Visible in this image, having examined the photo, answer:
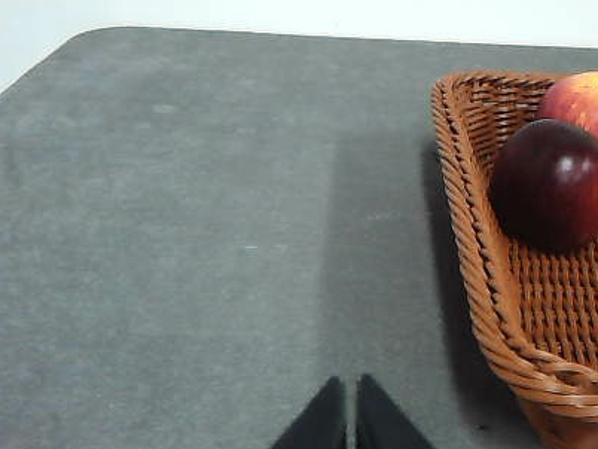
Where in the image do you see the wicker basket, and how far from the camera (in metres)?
(490, 308), 0.228 metres

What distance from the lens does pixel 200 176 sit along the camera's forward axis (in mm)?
434

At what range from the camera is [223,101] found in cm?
54.3

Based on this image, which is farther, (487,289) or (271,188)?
(271,188)

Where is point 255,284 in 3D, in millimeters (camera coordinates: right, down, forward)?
(-22, 30, 339)

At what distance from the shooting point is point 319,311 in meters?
0.322

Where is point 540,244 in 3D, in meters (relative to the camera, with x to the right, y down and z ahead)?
(0.125, 0.010, 0.342)

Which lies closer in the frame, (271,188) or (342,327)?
(342,327)

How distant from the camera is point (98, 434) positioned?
0.261 meters

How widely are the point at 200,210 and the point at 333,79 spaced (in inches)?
9.66

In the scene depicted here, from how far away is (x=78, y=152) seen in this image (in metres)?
0.462

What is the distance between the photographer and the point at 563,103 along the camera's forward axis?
1.207ft

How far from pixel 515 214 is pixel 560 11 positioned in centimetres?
41.3

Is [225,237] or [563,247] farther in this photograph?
[225,237]

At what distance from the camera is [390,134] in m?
0.491

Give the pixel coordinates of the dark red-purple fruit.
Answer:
[552,182]

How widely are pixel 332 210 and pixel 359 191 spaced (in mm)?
30

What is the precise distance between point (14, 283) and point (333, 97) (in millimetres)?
304

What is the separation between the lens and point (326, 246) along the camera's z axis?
0.369 meters
